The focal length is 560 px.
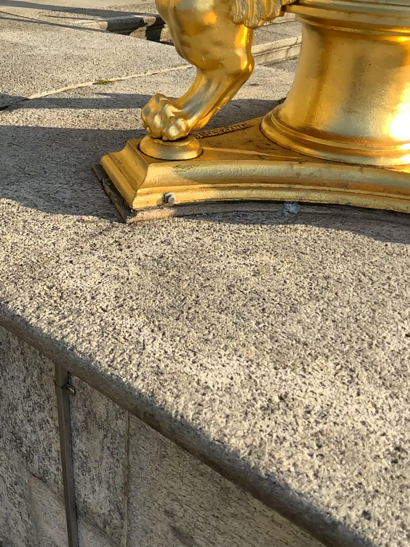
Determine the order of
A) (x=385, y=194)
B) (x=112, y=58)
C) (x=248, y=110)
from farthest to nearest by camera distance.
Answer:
(x=112, y=58) → (x=248, y=110) → (x=385, y=194)

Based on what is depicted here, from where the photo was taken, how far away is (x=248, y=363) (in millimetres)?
619

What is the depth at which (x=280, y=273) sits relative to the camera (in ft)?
2.54

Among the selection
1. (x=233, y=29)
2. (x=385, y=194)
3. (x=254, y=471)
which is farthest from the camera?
(x=385, y=194)

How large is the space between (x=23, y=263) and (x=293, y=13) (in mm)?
522

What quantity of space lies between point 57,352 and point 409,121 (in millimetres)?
708

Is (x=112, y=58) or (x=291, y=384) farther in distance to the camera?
(x=112, y=58)

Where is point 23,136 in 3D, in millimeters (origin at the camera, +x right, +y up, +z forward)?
(-373, 280, 1127)

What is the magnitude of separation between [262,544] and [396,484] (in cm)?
32

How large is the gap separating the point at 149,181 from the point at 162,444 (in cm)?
40

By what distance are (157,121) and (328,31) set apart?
320 millimetres

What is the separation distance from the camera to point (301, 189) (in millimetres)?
936

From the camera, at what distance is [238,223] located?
0.88 meters

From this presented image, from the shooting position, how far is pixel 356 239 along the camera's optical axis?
866mm

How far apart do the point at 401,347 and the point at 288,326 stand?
131mm

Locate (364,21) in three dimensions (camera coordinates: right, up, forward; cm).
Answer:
(22, 34, 76)

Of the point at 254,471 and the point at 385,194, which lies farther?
the point at 385,194

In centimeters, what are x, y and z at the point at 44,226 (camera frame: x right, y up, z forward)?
(-24, 7, 83)

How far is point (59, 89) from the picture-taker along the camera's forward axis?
141 centimetres

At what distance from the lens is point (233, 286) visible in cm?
74

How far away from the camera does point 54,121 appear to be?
1.21 meters

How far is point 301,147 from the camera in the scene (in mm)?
980

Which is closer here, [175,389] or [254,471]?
[254,471]
